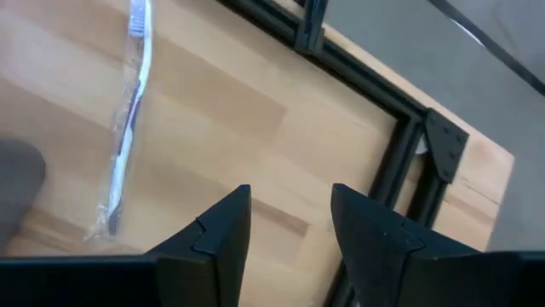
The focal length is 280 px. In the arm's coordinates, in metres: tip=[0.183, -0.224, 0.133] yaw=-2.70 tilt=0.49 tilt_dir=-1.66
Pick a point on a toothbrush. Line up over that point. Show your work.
Toothbrush: pixel (140, 32)
Going straight down, the gripper lands at: (241, 181)
Gap right in the picture: about -0.083 m
Gap up in the picture: about 0.118 m
Picture right, in the arm's axes = (cos(yaw), sin(yaw)) = (cos(-2.70), sin(-2.70)) = (-0.904, -0.427)
Picture up, in the arm's axes = (-sin(yaw), cos(yaw)) = (0.427, -0.904)
Move = gap right * picture right + gap up * picture up = -0.083 * (-0.904, -0.427) + 0.118 * (0.427, -0.904) = (0.125, -0.071) m
Goal = tip + move = (0.183, -0.224) + (0.125, -0.071) = (0.308, -0.295) m
Length of the move = sqrt(0.125^2 + (-0.071)^2) = 0.144 m
Lined up to begin with (within 0.02 m)? 0.144 >= 0.02, so no
